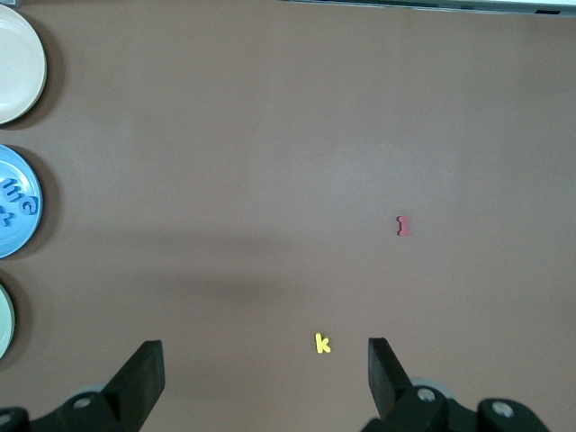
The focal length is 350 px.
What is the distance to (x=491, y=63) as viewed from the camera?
1.823ft

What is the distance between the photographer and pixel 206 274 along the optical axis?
586mm

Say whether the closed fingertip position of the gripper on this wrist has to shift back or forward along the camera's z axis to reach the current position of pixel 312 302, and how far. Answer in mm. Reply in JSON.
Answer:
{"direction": "forward", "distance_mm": 418}

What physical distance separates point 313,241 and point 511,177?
33.8 centimetres

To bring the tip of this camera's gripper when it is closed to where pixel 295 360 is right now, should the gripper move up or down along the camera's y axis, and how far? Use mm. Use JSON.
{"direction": "down", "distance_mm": 181}

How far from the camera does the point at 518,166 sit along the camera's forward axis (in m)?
0.56

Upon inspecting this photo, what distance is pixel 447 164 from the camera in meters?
0.56

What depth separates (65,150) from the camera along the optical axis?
0.59 m

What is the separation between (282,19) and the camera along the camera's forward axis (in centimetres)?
56.6

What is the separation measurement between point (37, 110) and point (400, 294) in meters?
0.69

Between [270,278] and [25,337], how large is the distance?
443mm

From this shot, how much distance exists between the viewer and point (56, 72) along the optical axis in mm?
584

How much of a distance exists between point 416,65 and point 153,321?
24.06 inches

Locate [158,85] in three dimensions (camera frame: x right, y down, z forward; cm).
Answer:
(-21.9, -22.1, 57.8)

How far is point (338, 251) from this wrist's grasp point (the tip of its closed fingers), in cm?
42.3

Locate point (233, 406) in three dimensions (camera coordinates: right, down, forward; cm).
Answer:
(-9.7, 32.4, 59.3)

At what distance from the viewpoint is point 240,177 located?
57.8cm

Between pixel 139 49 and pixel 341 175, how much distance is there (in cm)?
39.9

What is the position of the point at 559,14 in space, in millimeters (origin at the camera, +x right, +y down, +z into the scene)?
(426, -320, 548)

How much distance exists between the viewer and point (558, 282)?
0.56 metres

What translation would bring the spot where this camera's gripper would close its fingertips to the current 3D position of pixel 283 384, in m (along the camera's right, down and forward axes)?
(0.001, 0.224, 0.424)

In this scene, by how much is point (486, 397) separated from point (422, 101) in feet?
1.65

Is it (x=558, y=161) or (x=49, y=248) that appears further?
(x=49, y=248)
